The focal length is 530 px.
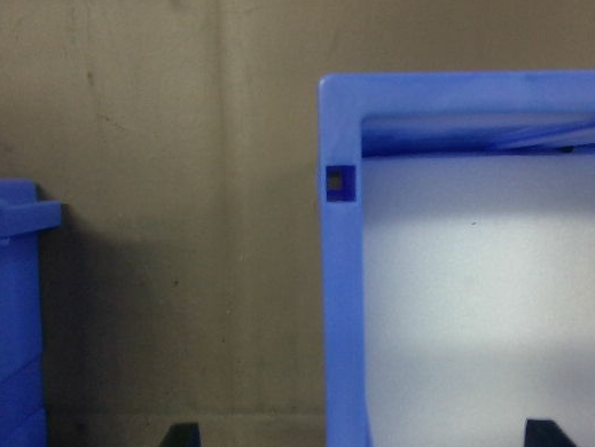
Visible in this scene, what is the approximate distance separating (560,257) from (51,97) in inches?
10.77

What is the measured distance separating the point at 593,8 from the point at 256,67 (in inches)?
6.71

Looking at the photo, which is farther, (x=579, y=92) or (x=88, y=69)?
(x=88, y=69)

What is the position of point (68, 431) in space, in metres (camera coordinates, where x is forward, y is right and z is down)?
(0.298, -0.128, 0.116)

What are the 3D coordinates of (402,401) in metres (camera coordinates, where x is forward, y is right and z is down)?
(0.272, 0.055, 0.093)

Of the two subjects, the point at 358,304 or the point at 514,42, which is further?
the point at 514,42

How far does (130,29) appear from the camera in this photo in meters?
0.274

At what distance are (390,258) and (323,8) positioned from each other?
0.425 ft

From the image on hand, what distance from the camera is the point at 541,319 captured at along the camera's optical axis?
10.57 inches

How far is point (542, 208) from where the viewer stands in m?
0.264

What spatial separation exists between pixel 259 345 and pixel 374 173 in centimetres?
11.1

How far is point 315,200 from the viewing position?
0.278 metres

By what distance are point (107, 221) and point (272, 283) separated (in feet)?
0.305

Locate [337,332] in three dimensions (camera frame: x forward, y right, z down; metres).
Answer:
(0.143, 0.011, 0.030)

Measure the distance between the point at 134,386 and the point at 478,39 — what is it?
25.8 cm

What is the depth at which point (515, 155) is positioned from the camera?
262mm

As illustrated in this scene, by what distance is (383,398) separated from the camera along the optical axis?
273 mm

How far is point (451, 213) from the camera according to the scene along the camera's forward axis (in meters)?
0.267

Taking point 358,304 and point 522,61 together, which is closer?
point 358,304

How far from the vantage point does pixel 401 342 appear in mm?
269

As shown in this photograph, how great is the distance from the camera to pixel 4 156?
0.284m
